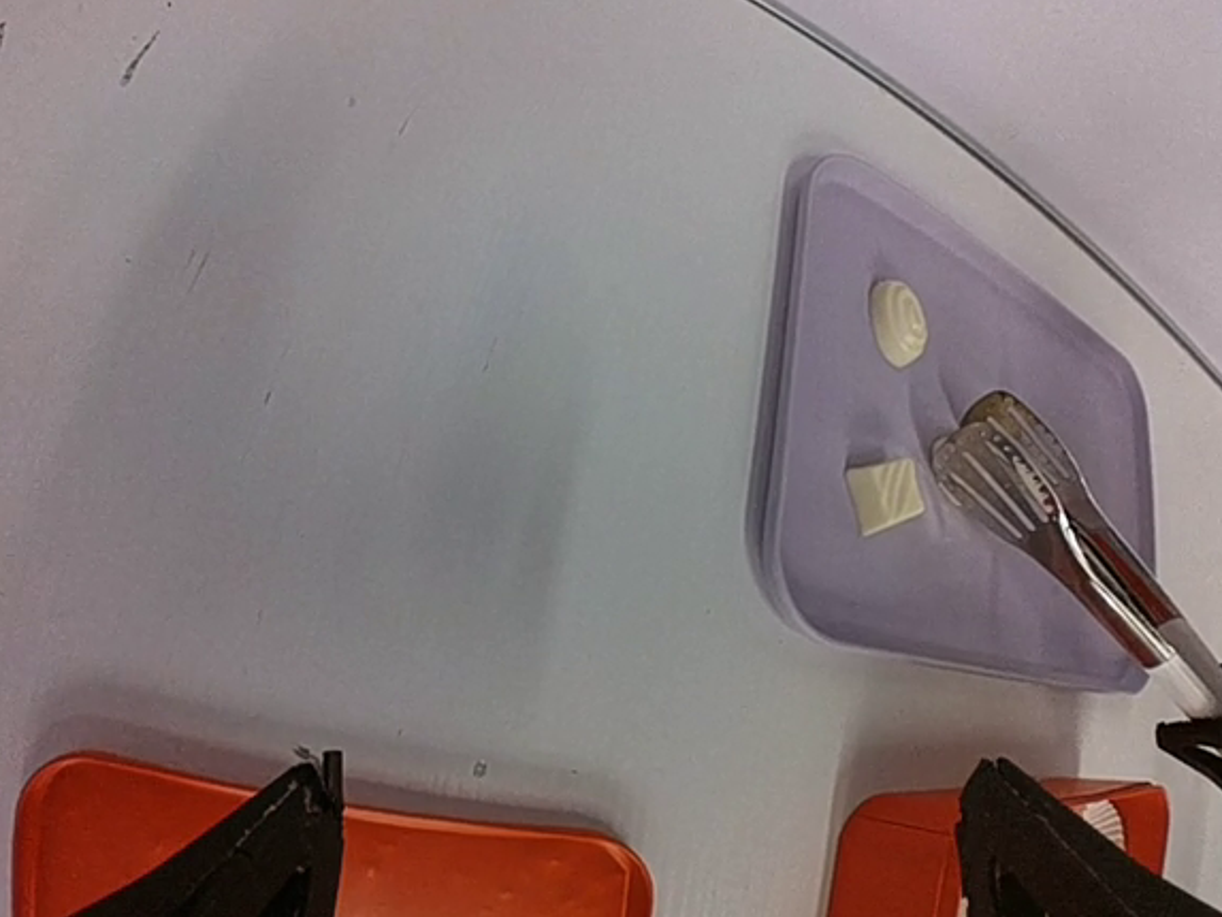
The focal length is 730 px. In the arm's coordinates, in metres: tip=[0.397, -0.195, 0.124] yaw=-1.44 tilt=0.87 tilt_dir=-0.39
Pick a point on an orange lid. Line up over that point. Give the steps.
Orange lid: at (438, 892)
Where the gripper would land: (442, 730)
Gap right in the image ≈ -0.002 m
Gap up in the image ≈ -0.049 m
Image right, in the arm's axes = (cos(yaw), sin(yaw)) = (cos(-1.44), sin(-1.44)) = (0.130, -0.991)
Image up, in the arm's axes = (-sin(yaw), cos(yaw)) = (0.991, 0.130)
Move = gap right * image right + gap up * image up = -0.002 * (0.130, -0.991) + (-0.049) * (0.991, 0.130) = (-0.049, -0.004) m
New position = tip + move = (0.397, -0.195) + (-0.049, -0.004) = (0.348, -0.199) m
Distance to move = sqrt((-0.049)^2 + (-0.004)^2) = 0.049 m
Lined up before the move (within 0.02 m)? 0.049 >= 0.02, so no
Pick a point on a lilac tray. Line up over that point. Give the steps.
Lilac tray: at (930, 589)
Where the gripper would land: (442, 730)
Gap right in the image ≈ 0.199 m
Gap up in the image ≈ 0.046 m
Image right, in the arm's axes = (cos(yaw), sin(yaw)) = (cos(-1.44), sin(-1.44)) = (0.130, -0.991)
Image up, in the arm's axes = (-sin(yaw), cos(yaw)) = (0.991, 0.130)
Move = gap right * image right + gap up * image up = 0.199 * (0.130, -0.991) + 0.046 * (0.991, 0.130) = (0.071, -0.191) m
New position = tip + move = (0.397, -0.195) + (0.071, -0.191) = (0.468, -0.386) m
Distance to move = sqrt(0.071^2 + (-0.191)^2) = 0.204 m
Lined up before the move (within 0.02 m)? 0.204 >= 0.02, so no
